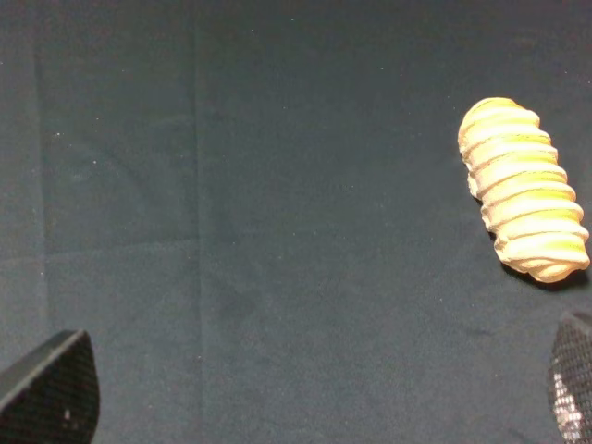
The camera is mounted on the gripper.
- pixel x=275, y=24 distance from pixel x=525, y=269 (cm): 29.6
- pixel x=199, y=113 z distance from camera (cm): 44.1
- d(pixel x=226, y=255, pixel x=260, y=303) (cm): 4.2
